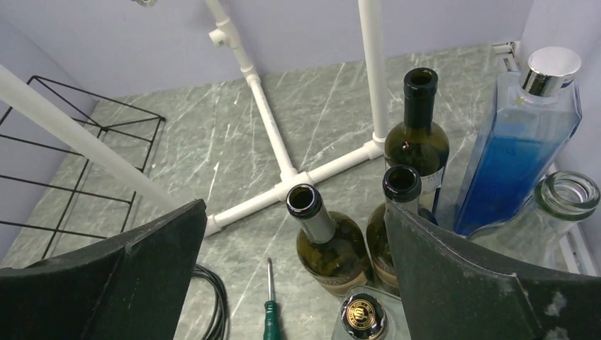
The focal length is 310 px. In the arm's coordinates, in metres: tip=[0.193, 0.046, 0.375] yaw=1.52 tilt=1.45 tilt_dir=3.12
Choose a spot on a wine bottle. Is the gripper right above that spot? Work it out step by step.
Wine bottle: pixel (416, 145)
Where the gripper would land: (373, 313)
Error right in the picture ≈ 0.084 m
Error up in the picture ≈ 0.138 m
Picture right, in the arm's axes = (cos(yaw), sin(yaw)) = (cos(1.52), sin(1.52)) = (0.051, 0.999)
Picture up, in the arm's axes = (-sin(yaw), cos(yaw)) = (-0.999, 0.051)
Move = error right · picture right + error up · picture up = 0.084 · (0.051, 0.999) + 0.138 · (-0.999, 0.051) = (-0.134, 0.091) m
Target = tip + move = (0.193, 0.046) + (-0.134, 0.091) = (0.059, 0.137) m
Distance to move = √((-0.134)² + 0.091²) = 0.162 m
Lined up (within 0.02 m)? 0.162 ≥ 0.02, so no
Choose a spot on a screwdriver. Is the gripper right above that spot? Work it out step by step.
Screwdriver: pixel (272, 325)
Where the gripper would land: (373, 313)
Error right in the picture ≈ -0.147 m
Error up in the picture ≈ -0.015 m
Picture right, in the arm's axes = (cos(yaw), sin(yaw)) = (cos(1.52), sin(1.52)) = (0.051, 0.999)
Picture up, in the arm's axes = (-sin(yaw), cos(yaw)) = (-0.999, 0.051)
Move = error right · picture right + error up · picture up = -0.147 · (0.051, 0.999) + (-0.015) · (-0.999, 0.051) = (0.007, -0.148) m
Target = tip + move = (0.193, 0.046) + (0.007, -0.148) = (0.200, -0.102) m
Distance to move = √(0.007² + (-0.148)²) = 0.148 m
Lined up (within 0.02 m)? 0.148 ≥ 0.02, so no
